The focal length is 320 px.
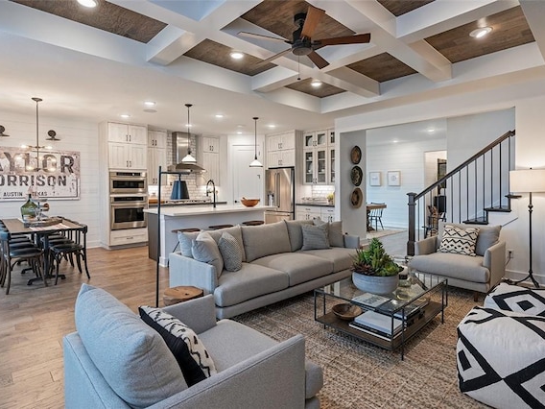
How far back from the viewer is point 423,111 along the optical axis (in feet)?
18.1

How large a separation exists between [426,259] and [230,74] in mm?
3651

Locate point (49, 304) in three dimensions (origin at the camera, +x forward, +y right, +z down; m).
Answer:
(3.61, -2.53, 1.14)

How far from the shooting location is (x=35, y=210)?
4851mm

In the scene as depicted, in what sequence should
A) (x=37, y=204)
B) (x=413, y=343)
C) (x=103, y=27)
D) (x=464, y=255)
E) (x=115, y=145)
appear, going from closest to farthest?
(x=413, y=343) → (x=103, y=27) → (x=464, y=255) → (x=37, y=204) → (x=115, y=145)

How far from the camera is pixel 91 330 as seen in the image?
127cm

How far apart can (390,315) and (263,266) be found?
152 cm

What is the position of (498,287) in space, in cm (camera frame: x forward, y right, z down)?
(281, 193, 71)

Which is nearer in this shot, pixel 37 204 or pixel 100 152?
pixel 37 204

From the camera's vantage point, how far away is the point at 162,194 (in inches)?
311

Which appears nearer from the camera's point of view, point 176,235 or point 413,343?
point 413,343

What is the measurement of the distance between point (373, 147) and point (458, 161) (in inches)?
186

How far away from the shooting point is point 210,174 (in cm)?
866

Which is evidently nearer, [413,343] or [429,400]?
[429,400]

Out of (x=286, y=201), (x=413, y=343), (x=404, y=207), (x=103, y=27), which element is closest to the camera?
(x=413, y=343)

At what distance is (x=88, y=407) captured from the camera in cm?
119

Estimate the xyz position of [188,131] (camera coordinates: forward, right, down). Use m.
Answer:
(7.91, -2.07, -1.81)

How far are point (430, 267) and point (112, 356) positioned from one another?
3.83 metres

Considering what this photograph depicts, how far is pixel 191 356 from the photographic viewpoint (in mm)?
1268

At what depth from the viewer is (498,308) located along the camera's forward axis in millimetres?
2526

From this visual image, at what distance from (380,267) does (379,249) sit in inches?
6.4

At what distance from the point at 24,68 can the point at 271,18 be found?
2.91m

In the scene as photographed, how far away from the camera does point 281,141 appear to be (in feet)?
27.1
